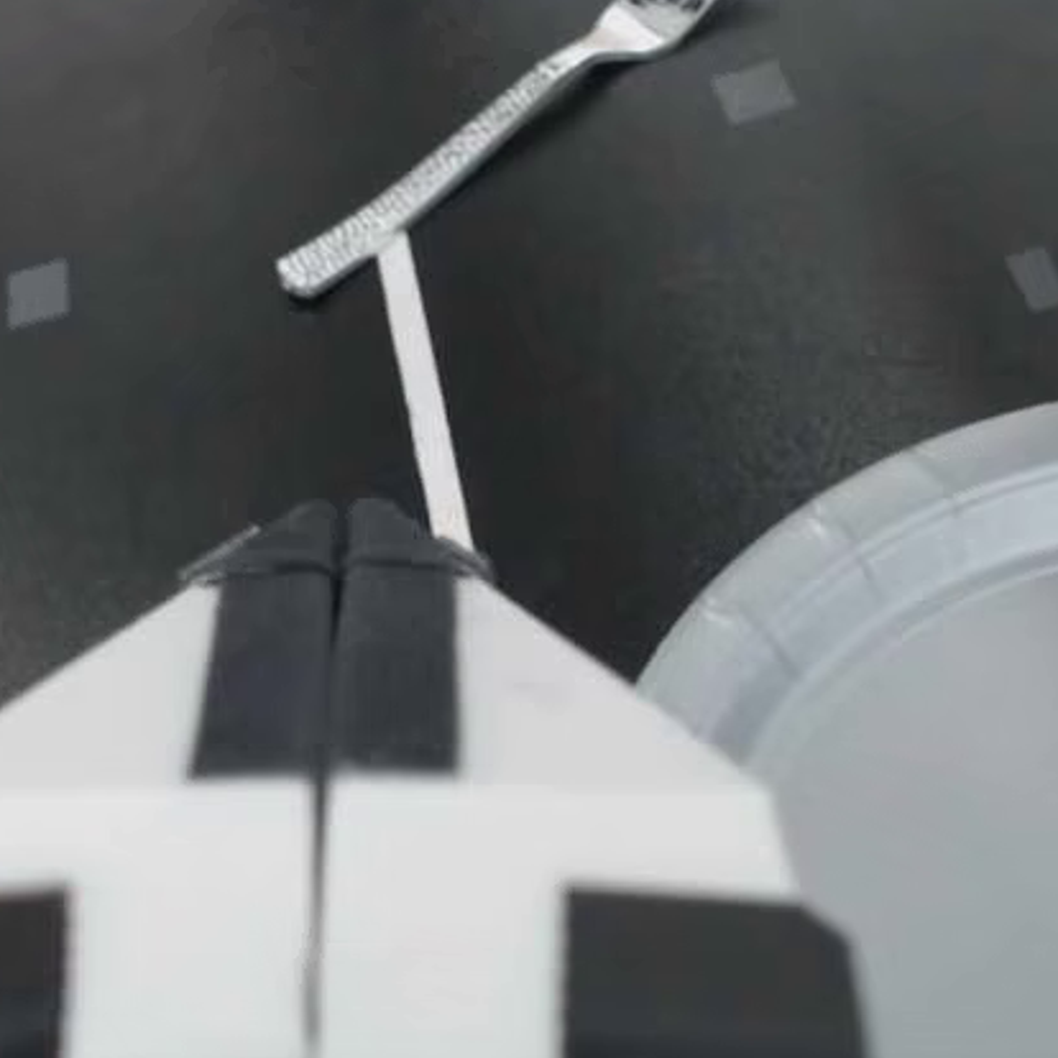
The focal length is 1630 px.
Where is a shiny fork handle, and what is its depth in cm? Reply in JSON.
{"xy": [310, 269], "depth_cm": 45.3}
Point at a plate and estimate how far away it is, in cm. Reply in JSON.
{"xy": [918, 660], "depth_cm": 34.8}
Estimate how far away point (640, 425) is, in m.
0.40
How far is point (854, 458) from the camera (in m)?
0.38
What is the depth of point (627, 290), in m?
0.42
